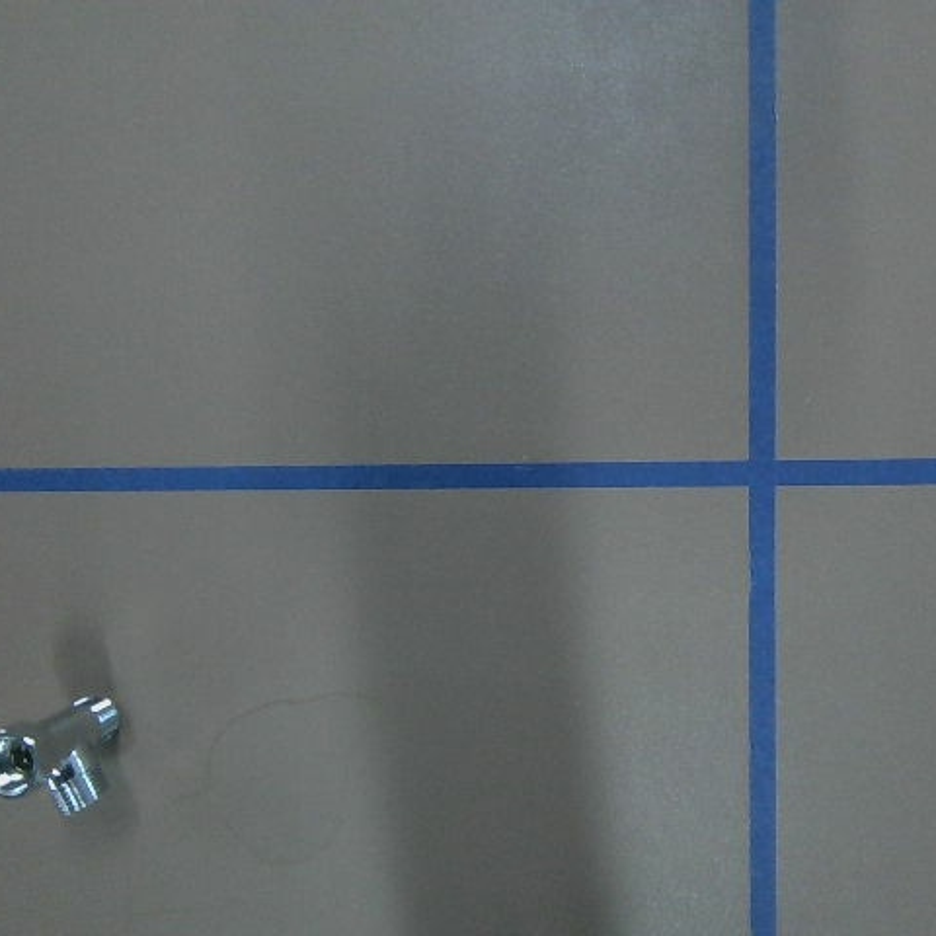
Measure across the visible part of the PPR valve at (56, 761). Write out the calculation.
Physical size ≈ 4.0 cm
Endpoints: (40, 719), (76, 812)
Apparent size = √((76 − 40)² + (812 − 719)²) = 100 px
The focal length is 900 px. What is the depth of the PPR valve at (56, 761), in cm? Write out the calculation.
Distance from the camera = focal length × physical size / apparent size = 900 × 4.0 / 100 = 36.0 cm
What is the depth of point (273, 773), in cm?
37.7
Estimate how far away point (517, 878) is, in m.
0.367
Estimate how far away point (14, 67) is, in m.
0.379
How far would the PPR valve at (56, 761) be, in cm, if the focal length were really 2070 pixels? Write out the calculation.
Distance from the camera = focal length × physical size / apparent size = 2070 × 4.0 / 100 = 82.8 cm
